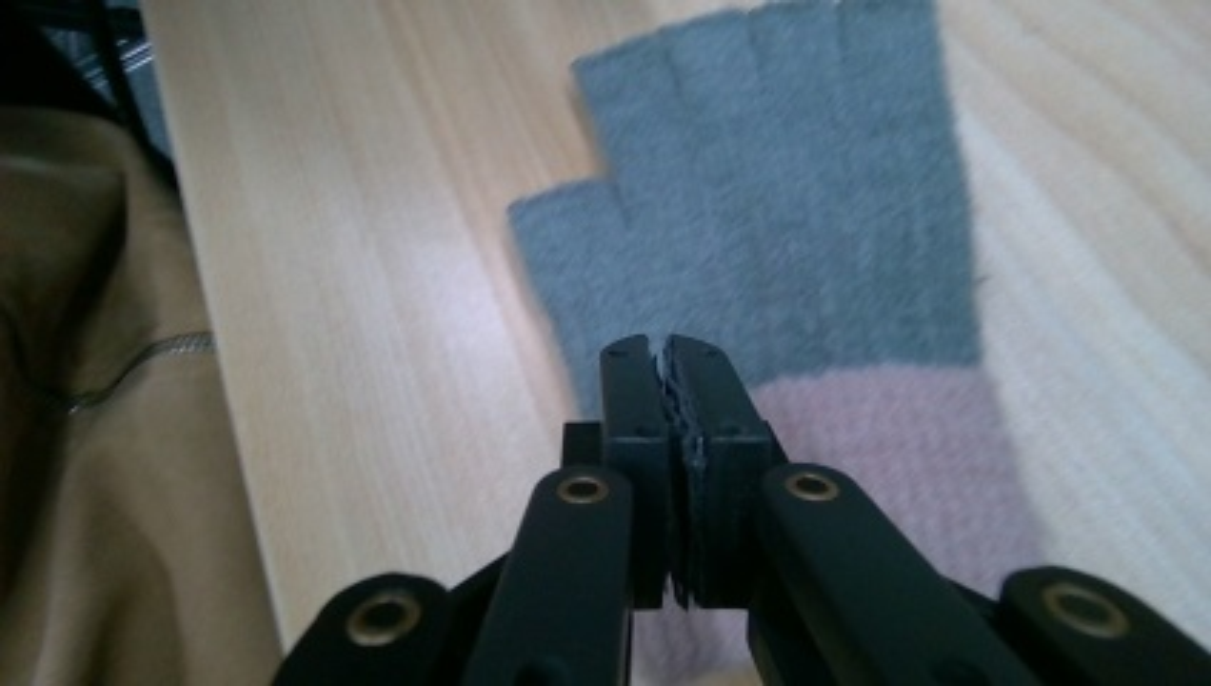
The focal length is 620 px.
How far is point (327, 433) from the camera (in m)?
0.16
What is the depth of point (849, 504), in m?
0.07
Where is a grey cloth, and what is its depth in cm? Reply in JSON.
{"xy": [766, 235], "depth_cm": 14.1}
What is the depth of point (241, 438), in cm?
16.9
